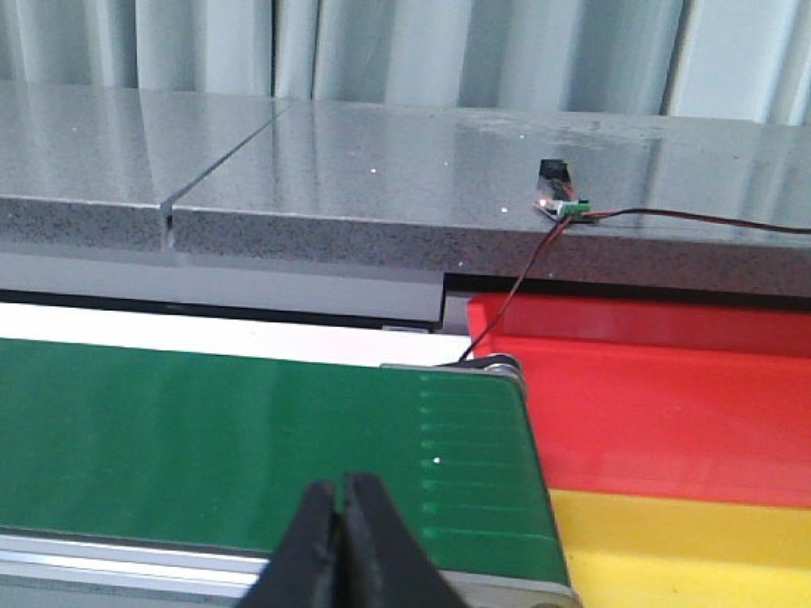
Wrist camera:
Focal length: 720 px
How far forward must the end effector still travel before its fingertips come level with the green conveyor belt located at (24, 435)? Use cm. 19 cm more.
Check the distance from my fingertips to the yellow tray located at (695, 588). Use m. approx 0.30 m
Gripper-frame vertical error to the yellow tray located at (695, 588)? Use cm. In the end effector's frame, the vertical correction needed to align with the yellow tray located at (695, 588) is 16 cm down.
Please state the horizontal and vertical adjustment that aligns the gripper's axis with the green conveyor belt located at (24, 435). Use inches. Move the gripper 6 in to the left and 3 in down.
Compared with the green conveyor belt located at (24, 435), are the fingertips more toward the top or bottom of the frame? The fingertips are closer to the bottom edge than the green conveyor belt located at (24, 435).
